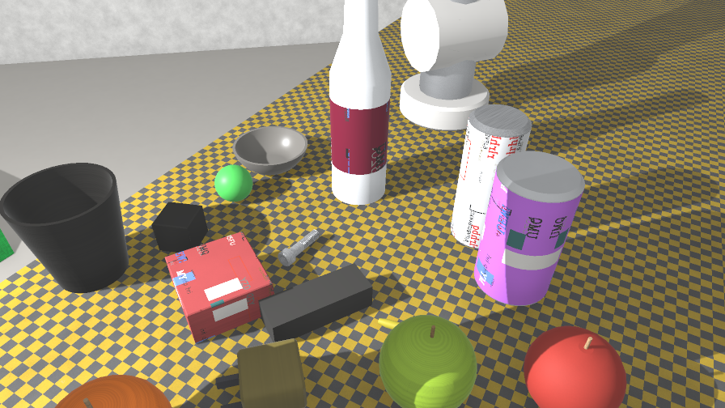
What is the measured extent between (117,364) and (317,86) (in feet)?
1.672

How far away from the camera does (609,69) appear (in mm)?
844

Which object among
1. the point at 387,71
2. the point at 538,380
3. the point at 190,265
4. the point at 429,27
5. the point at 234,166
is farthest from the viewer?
the point at 429,27

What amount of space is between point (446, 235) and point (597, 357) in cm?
20.6

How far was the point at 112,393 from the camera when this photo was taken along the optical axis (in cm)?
29.1

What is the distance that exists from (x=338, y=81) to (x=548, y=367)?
0.971 feet

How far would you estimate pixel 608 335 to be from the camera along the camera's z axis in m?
0.412

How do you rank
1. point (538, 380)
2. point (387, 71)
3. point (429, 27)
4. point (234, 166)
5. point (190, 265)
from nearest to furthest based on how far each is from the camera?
point (538, 380) < point (190, 265) < point (387, 71) < point (234, 166) < point (429, 27)

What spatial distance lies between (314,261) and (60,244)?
0.209 meters

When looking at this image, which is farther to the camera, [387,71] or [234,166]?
[234,166]

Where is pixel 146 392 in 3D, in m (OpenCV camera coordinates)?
(-0.130, 0.114, 0.302)

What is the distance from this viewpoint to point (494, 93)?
764mm

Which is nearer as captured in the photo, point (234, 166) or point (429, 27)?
point (234, 166)

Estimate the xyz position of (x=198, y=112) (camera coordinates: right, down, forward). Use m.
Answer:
(-0.780, -0.433, 2.378)

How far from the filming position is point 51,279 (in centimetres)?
45.1

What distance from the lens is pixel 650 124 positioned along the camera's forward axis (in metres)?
0.696

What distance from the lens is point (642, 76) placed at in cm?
82.2

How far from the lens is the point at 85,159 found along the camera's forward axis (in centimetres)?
205.3

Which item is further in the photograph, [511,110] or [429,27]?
[429,27]

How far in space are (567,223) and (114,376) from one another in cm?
33.1

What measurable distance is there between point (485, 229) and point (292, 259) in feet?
0.576

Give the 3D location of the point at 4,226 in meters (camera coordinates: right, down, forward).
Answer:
(-1.233, 0.077, 1.720)

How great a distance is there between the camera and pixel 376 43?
17.80 inches
